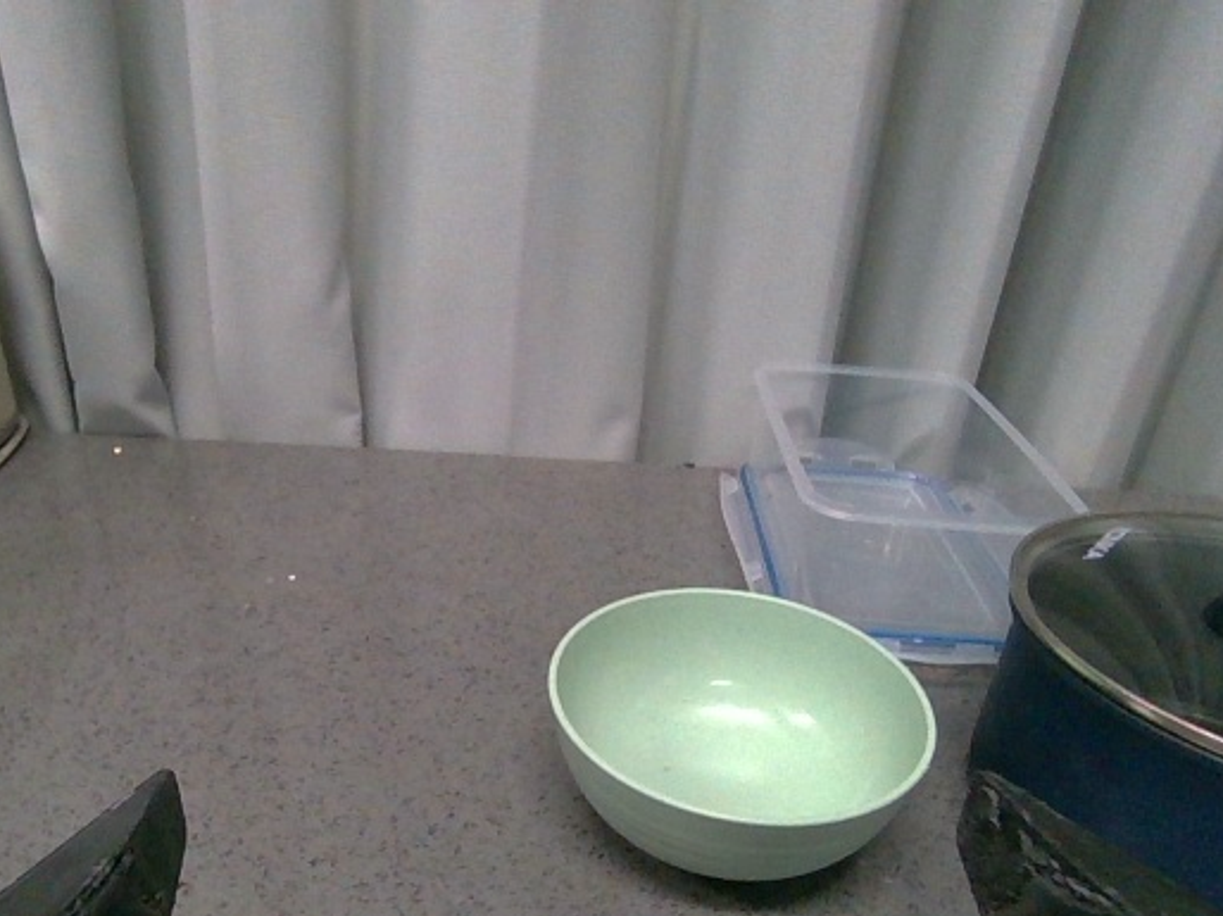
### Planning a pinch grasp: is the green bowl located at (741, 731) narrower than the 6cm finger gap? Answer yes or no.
no

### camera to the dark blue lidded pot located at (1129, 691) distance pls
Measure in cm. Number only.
28.9

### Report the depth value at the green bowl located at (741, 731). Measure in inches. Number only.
15.6

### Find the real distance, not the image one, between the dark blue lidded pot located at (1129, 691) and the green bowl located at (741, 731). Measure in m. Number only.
0.144

